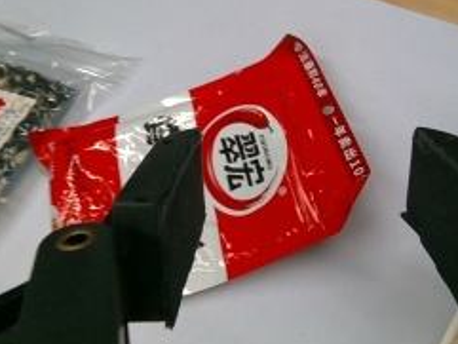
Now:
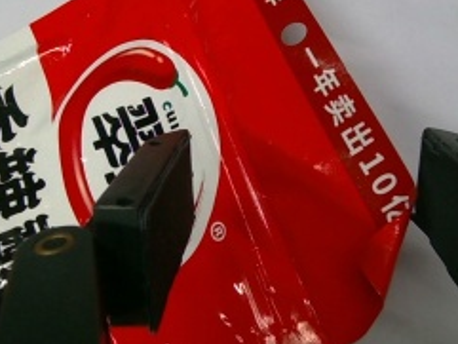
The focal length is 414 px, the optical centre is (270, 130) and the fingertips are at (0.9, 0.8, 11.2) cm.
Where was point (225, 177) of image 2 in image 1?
[289, 168]
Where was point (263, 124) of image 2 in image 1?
[309, 147]
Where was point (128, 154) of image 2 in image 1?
[237, 158]
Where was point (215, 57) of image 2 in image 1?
[289, 116]
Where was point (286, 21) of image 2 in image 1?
[325, 104]
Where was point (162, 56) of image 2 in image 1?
[261, 113]
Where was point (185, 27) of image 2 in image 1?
[274, 101]
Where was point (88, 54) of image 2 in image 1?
[220, 107]
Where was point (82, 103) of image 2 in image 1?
[215, 131]
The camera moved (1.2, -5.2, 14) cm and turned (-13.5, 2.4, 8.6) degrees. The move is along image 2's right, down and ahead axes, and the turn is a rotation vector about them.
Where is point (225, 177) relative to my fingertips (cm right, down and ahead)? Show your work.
Match in image 1: (289, 168)
Lens distortion: small
With the camera's turn undone = (289, 168) rotated by (13.5, -2.4, -8.6) degrees = (270, 68)
Disparity in y = 68 - 177 = -109 px
Pixels from centre = 68 - 130 = -62 px
Depth = (focal length * move down - pixels from centre * move ahead) / disparity = (414 * (-5.2) - (-62) * 14) / (-109) = (-2152.8 - (-868)) / (-109) = -1284.8 / (-109) = 11.8 cm
Right of the camera = (x - centre x) * depth / focal length = (225 - 270) * 11.8 / 414 = -1.3 cm
Down from the camera = (y - centre y) * depth / focal length = (177 - 130) * 11.8 / 414 = 1.3 cm
From the fingertips = (right, down, depth) - fingertips = (-1.3, 1.3, 11.8) - (0.9, 0.8, 11.2) = (-2.2, 0.5, 0.6) cm
Between the fingers? maybe
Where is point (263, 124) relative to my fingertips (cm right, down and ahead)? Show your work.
Match in image 1: (309, 147)
Lens distortion: small
With the camera's turn undone = (309, 147) rotated by (13.5, -2.4, -8.6) degrees = (287, 44)
Disparity in y = 44 - 124 = -80 px
Pixels from centre = 44 - 130 = -86 px
Depth = (focal length * move down - pixels from centre * move ahead) / disparity = (414 * (-5.2) - (-86) * 14) / (-80) = (-2152.8 - (-1204)) / (-80) = -948.8 / (-80) = 11.9 cm
Right of the camera = (x - centre x) * depth / focal length = (263 - 270) * 11.9 / 414 = -0.2 cm
Down from the camera = (y - centre y) * depth / focal length = (124 - 130) * 11.9 / 414 = -0.2 cm
From the fingertips = (right, down, depth) - fingertips = (-0.2, -0.2, 11.9) - (0.9, 0.8, 11.2) = (-1.1, -1.0, 0.7) cm
Between the fingers? maybe
